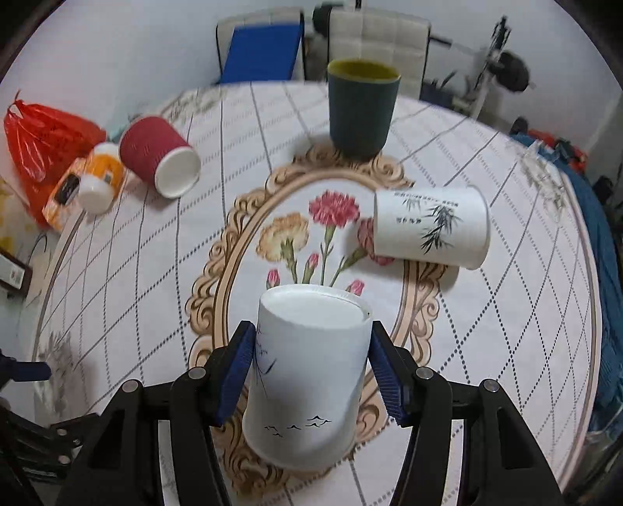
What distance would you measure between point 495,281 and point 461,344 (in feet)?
0.255

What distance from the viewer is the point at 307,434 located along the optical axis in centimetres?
9.2

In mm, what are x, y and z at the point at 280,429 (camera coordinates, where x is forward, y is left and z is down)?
(94, 14, 79)

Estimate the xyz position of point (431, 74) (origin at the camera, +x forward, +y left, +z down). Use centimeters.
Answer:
(114.1, -87.5, -134.7)

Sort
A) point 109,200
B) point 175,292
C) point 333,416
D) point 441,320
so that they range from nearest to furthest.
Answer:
point 333,416 → point 441,320 → point 175,292 → point 109,200

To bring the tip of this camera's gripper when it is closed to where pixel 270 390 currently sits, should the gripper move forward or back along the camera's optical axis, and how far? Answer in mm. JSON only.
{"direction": "back", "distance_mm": 33}

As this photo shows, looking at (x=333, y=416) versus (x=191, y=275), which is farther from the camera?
(x=191, y=275)

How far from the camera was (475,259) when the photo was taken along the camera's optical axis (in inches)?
6.74

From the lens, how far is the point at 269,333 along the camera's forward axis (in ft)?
0.323

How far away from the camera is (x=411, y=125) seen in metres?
0.311

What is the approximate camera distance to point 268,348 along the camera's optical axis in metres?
0.097

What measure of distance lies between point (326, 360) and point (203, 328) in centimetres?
17.2

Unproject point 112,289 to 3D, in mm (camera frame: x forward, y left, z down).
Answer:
(241, 264, 35)

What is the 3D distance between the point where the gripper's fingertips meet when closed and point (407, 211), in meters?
0.123

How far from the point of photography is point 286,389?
0.301ft

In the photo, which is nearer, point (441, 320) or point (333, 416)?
point (333, 416)

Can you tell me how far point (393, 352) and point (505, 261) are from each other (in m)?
0.212

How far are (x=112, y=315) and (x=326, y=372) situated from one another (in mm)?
294

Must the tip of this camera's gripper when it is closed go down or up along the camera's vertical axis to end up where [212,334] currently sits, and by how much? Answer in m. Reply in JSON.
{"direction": "down", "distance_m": 0.033}

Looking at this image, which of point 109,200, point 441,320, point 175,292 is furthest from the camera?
point 109,200

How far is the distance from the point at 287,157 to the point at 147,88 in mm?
732

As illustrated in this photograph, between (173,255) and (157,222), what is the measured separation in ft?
0.230

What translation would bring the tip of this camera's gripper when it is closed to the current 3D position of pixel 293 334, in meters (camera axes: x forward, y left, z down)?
(-0.038, 0.007, -0.009)

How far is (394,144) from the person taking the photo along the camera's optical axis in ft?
0.952

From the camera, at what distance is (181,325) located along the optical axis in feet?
0.724

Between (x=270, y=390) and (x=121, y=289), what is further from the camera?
(x=121, y=289)

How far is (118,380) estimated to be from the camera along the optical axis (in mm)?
193
